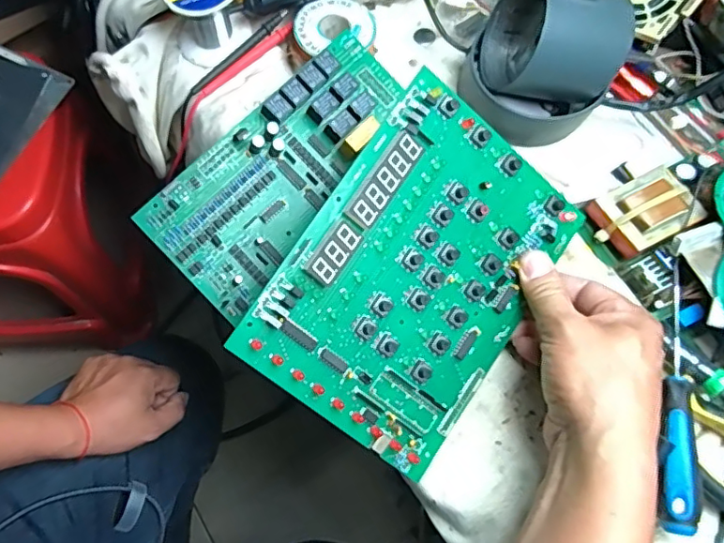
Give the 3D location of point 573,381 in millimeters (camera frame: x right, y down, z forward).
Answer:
(114, 62, 338)

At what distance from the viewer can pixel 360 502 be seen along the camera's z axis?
959 millimetres

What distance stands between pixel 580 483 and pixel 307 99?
0.30 meters

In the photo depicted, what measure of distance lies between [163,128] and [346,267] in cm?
27.2

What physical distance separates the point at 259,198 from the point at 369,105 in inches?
4.34

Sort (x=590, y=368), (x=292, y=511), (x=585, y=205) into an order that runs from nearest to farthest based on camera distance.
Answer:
(x=590, y=368) < (x=585, y=205) < (x=292, y=511)

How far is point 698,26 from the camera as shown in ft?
1.67

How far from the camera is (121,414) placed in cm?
47.9

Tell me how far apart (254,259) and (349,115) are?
0.13m

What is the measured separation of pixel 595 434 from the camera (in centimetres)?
32.0

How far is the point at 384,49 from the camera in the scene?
1.647 feet

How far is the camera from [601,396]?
328mm

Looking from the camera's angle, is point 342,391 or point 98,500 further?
point 98,500

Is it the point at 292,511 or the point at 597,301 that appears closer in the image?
the point at 597,301

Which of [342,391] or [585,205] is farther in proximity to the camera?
[585,205]

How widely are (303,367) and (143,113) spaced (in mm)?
297

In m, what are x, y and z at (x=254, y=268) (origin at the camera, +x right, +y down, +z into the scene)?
(-0.081, -0.002, 0.397)

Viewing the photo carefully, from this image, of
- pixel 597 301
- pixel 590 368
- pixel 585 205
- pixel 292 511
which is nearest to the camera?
pixel 590 368

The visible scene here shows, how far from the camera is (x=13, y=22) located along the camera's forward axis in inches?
28.86

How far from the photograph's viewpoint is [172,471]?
1.787 feet

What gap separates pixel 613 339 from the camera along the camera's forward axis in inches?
13.85

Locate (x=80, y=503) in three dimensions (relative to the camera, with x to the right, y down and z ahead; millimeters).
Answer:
(-251, 207, 452)

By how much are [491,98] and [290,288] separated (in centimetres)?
24.2
